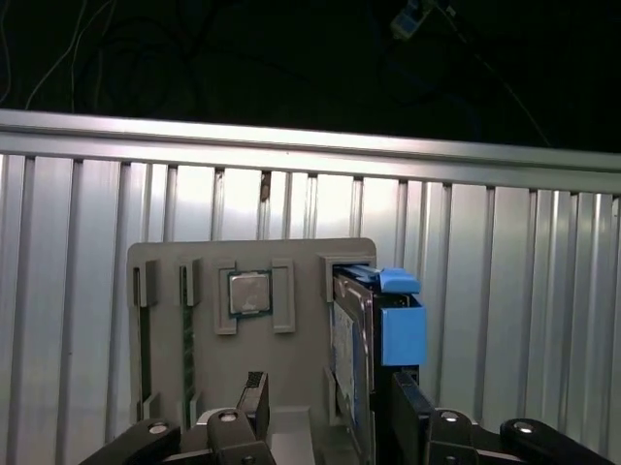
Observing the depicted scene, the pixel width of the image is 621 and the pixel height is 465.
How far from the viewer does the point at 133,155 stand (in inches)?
12.76

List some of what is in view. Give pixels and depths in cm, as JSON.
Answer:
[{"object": "disk", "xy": [351, 360], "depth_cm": 22.3}, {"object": "ribbed metal worktop", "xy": [87, 203], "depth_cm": 32.3}, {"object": "small square chip", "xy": [249, 293], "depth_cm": 31.2}, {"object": "grey holder", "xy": [170, 387], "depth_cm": 31.6}]

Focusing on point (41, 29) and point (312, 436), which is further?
point (41, 29)

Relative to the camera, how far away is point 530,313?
343 millimetres

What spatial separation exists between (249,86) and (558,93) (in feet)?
3.279

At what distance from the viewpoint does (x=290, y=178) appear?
13.12 inches

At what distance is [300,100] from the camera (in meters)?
1.178

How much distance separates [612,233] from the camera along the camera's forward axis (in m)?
0.348

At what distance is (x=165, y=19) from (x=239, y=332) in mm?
1188

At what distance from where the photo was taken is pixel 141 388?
303mm

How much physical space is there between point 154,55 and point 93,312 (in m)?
1.085

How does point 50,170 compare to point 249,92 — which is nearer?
point 50,170

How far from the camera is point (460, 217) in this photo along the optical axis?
340 mm

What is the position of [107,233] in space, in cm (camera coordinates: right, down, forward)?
(-17.3, -0.3, 32.3)

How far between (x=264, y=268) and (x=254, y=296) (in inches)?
0.96

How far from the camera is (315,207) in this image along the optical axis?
1.093 ft

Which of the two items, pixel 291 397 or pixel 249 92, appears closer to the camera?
pixel 291 397

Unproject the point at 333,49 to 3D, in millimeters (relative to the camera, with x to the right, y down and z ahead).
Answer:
(70, -582, 1180)
